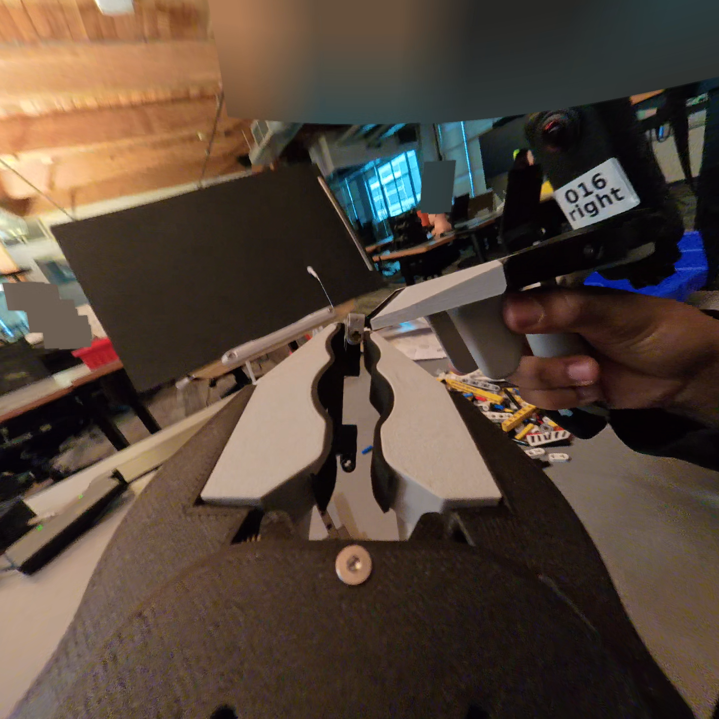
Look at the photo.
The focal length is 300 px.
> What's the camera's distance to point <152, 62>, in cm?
329.0 cm
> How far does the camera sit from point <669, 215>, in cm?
16.5 cm
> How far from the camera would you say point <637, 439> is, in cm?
20.5 cm
